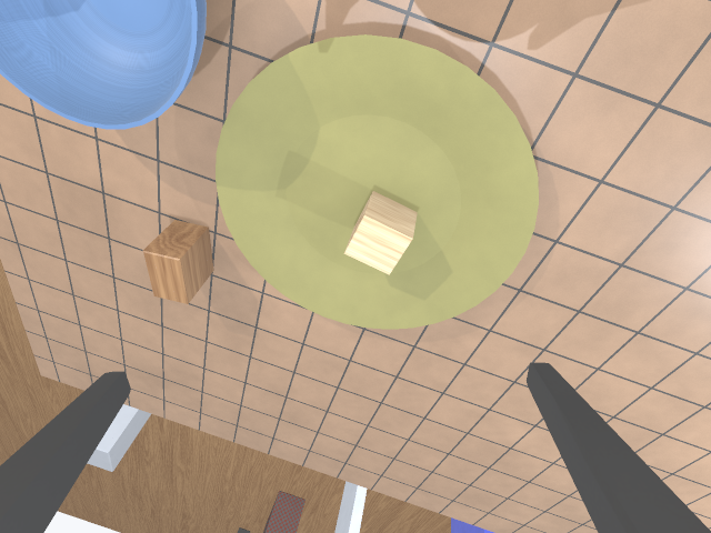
(1) Who's closer to the camera, the point at x=407, y=418 or the point at x=376, y=126? Tell me briefly.
Solution: The point at x=376, y=126.
(2) is the camera less than 0.6 m away from the block @ x=381, y=233
Solution: yes
(3) distance from camera to the plate @ x=388, y=146? Tell me briefly.
Solution: 0.31 m from the camera.
(4) Depth check: which is nearer the camera, the point at x=254, y=42 or the point at x=280, y=415? Answer in a sentence.
Solution: It's the point at x=254, y=42.
(5) I want to know how far the point at x=452, y=110 is from the camera. Tell me briefly.
Solution: 0.27 m from the camera.
